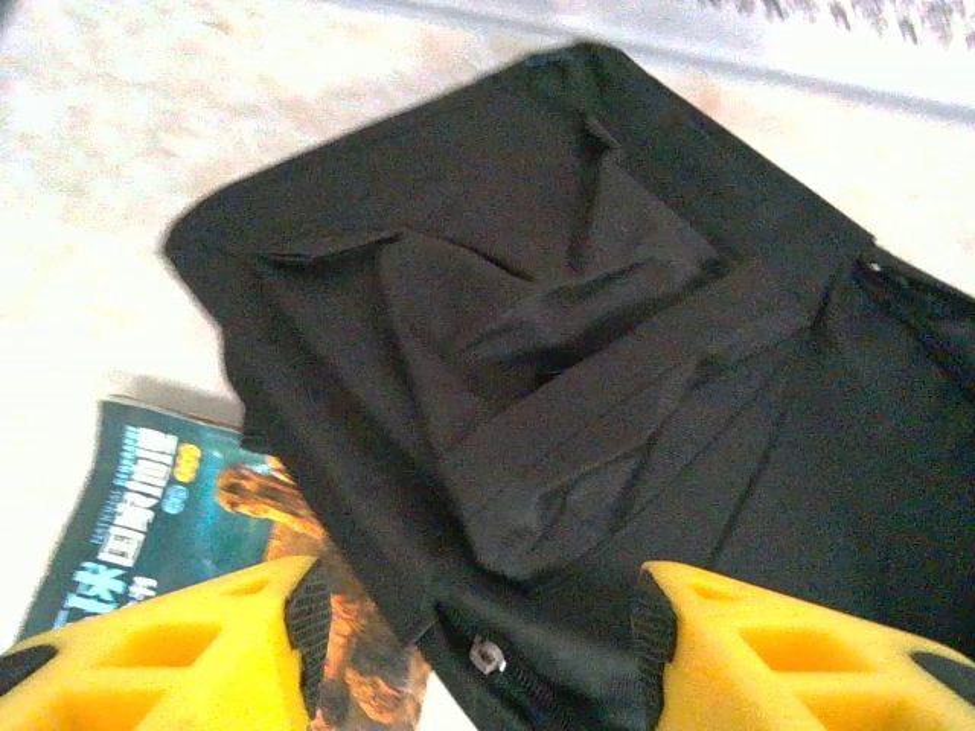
From the hand's current position, the bag near [610, 305] is to the right.
From the lens, the bag near [610, 305] is about 30.7 cm away.
